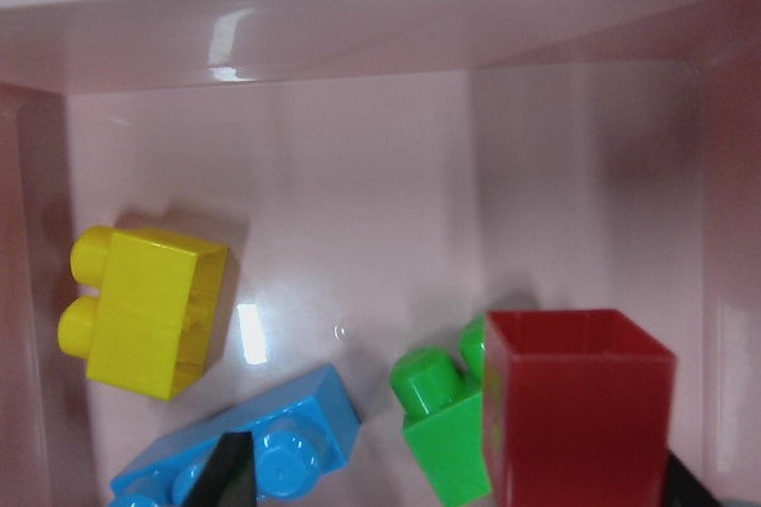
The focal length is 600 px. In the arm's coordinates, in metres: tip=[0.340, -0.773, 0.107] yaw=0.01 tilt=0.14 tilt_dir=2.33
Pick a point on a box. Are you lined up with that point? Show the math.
Box: pixel (421, 144)
Going straight down, the gripper lands at: (438, 371)
Gap right in the picture ≈ -0.006 m
Gap up in the picture ≈ 0.093 m
Picture right, in the arm's axes = (cos(yaw), sin(yaw)) = (cos(0.01), sin(0.01)) = (1.000, 0.010)
Picture up, in the arm's axes = (-sin(yaw), cos(yaw)) = (-0.010, 1.000)
Move = gap right × picture right + gap up × picture up = -0.006 × (1.000, 0.010) + 0.093 × (-0.010, 1.000) = (-0.007, 0.093) m
Goal = tip + move = (0.340, -0.773) + (-0.007, 0.093) = (0.333, -0.680) m
Length of the move = √((-0.007)² + 0.093²) = 0.093 m
Lined up (within 0.02 m)? 0.093 ≥ 0.02, so no
